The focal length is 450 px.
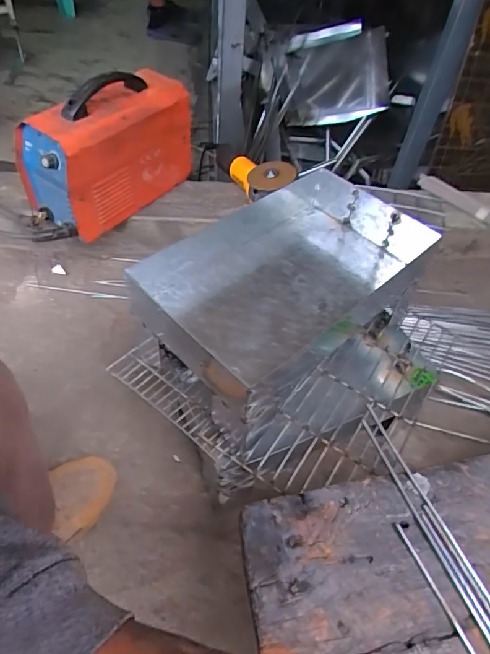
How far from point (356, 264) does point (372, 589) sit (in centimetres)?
51.0

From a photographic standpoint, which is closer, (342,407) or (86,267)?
(342,407)

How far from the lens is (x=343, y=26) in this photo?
1.377 metres

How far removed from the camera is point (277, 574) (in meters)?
0.293

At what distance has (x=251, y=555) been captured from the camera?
0.979 ft

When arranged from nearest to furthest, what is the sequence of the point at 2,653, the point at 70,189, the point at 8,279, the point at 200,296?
1. the point at 2,653
2. the point at 200,296
3. the point at 70,189
4. the point at 8,279

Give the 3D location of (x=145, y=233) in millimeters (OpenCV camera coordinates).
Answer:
(-216, -203, 990)

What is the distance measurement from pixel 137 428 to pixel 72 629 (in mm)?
618

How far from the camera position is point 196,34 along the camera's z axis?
244.3cm

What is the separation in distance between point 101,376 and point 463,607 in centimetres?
67.4

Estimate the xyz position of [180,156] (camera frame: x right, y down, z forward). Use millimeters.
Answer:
(-140, -373, 994)

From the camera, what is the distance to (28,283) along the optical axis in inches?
37.55

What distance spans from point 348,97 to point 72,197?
1.256 meters

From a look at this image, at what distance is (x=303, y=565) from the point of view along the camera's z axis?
0.971 ft

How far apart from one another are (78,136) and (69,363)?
396 mm

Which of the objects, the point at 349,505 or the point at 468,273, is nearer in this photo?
the point at 349,505

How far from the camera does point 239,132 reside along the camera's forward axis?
141.7 centimetres

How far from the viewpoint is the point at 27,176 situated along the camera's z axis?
820 mm

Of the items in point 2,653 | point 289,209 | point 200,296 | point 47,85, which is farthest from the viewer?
point 47,85

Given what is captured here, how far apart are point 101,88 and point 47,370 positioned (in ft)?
1.726

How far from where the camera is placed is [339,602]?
0.284 meters

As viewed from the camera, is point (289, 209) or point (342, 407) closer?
point (342, 407)

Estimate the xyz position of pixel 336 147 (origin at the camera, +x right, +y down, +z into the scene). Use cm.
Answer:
(32.0, -62.9, 159.4)
